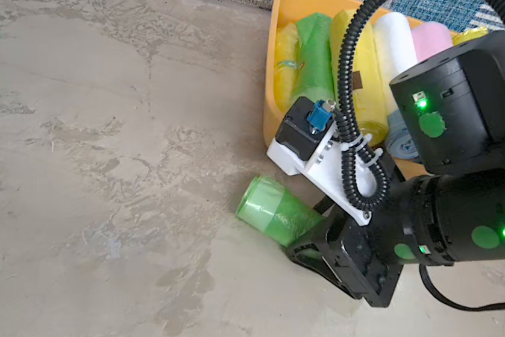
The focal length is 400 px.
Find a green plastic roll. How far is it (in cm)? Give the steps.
Location: (272, 210)
Endpoints: (265, 234), (291, 194)
Apparent size = sqrt((291 - 265)**2 + (234 - 194)**2) = 48 px
Physical size ~ 4.1 cm
Depth = focal length * physical size / apparent size = 400 * 4.1 / 48 = 34.2 cm
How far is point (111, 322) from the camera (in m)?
0.307
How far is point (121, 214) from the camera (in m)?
0.352
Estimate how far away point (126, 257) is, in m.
0.334
